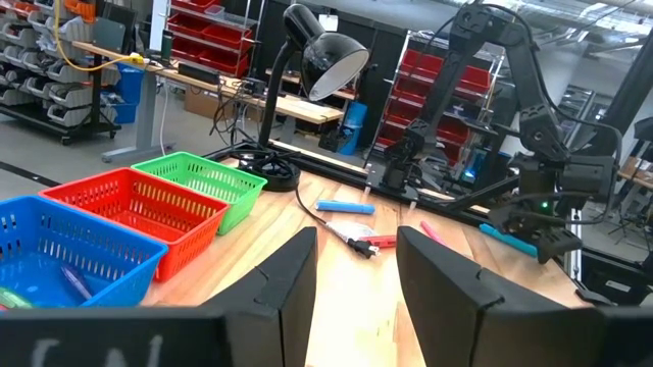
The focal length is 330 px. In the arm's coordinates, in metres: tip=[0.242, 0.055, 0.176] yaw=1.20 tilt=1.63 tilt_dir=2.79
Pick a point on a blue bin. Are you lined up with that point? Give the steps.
Blue bin: pixel (53, 236)
Going straight down, the gripper lands: below the image
Gap right in the image ≈ -0.243 m
Gap up in the image ≈ 0.189 m
Image right, in the arm's axes = (cos(yaw), sin(yaw)) = (cos(1.20), sin(1.20)) = (0.362, 0.932)
Image up, in the arm's axes = (-sin(yaw), cos(yaw)) = (-0.932, 0.362)
Move = gap right × image right + gap up × image up = -0.243 × (0.362, 0.932) + 0.189 × (-0.932, 0.362) = (-0.264, -0.158) m
Goal = tip + move = (0.242, 0.055) + (-0.264, -0.158) = (-0.022, -0.103) m
Length of the move = √((-0.264)² + (-0.158)²) = 0.308 m
Lined up (within 0.02 m)? 0.308 ≥ 0.02, so no
